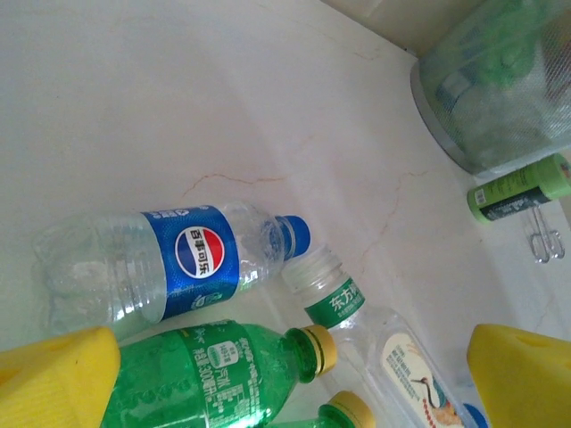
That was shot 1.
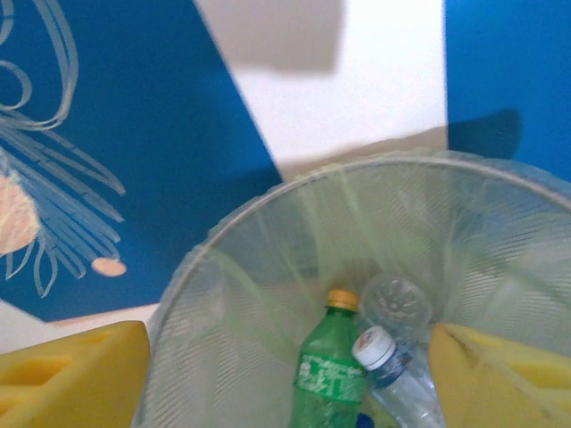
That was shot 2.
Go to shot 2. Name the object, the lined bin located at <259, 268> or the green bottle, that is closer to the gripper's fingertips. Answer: lined bin
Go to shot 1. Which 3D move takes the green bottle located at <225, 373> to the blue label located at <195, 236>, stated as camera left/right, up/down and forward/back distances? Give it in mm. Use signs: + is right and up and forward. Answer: -19, +60, +21
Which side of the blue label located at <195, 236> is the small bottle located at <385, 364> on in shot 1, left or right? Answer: right
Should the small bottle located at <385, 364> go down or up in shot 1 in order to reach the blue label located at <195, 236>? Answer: up
